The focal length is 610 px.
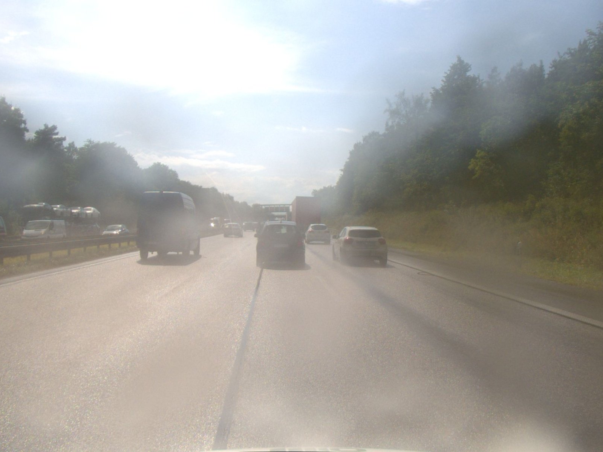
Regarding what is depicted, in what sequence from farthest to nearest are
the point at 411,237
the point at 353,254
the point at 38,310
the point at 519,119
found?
the point at 411,237
the point at 519,119
the point at 353,254
the point at 38,310

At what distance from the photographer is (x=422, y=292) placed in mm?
13925

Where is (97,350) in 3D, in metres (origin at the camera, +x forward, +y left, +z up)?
(7.24, 2.45, -1.43)

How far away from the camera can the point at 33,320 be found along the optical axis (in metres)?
9.38

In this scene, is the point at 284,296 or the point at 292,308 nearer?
the point at 292,308

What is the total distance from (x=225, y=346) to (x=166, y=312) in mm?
3118

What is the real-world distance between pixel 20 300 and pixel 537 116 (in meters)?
38.2

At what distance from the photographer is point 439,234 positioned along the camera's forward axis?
43.9 meters

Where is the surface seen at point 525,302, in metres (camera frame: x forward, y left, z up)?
(12.38, -4.51, -1.47)

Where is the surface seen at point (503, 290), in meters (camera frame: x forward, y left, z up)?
(14.63, -4.80, -1.47)

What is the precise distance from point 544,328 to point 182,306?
6.16 m

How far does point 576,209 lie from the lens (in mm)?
26736

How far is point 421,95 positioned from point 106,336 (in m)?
65.8

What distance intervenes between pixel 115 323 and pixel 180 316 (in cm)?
119

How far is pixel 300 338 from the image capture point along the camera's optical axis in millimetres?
8177

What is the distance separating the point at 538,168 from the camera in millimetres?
40240

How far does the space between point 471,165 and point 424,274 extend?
98.8ft

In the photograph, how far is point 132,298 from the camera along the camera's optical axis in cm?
1230

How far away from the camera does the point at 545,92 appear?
4375cm

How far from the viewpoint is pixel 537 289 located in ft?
49.5

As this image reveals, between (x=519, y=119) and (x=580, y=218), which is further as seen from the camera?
(x=519, y=119)

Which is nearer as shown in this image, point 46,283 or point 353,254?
point 46,283

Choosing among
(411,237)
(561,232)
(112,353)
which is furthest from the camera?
(411,237)
